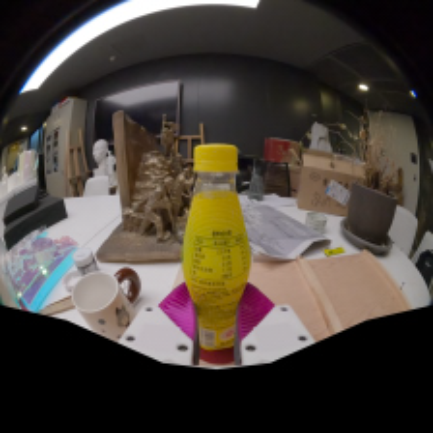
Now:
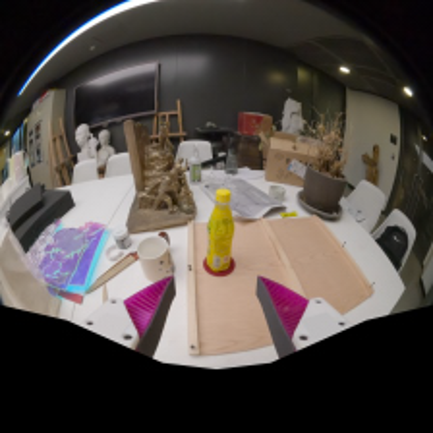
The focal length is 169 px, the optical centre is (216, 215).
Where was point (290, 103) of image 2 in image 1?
[317, 127]
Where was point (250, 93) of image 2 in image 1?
[275, 119]
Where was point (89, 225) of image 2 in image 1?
[63, 240]
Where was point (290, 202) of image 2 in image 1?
[333, 233]
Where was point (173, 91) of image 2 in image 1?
[195, 114]
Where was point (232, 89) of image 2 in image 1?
[257, 114]
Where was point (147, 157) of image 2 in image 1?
[143, 165]
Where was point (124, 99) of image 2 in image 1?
[145, 119]
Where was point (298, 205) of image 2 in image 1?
[343, 238]
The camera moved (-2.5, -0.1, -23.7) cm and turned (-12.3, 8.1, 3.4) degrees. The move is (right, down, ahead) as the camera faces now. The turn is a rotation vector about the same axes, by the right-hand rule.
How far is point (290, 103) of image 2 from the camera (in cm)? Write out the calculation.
In image 1: (317, 127)
Lens distortion: too large to triangulate
Depth by eye ≈ 183.2 cm
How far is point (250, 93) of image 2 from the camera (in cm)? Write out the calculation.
In image 1: (275, 119)
Lens distortion: too large to triangulate
Depth by eye ≈ 206.9 cm
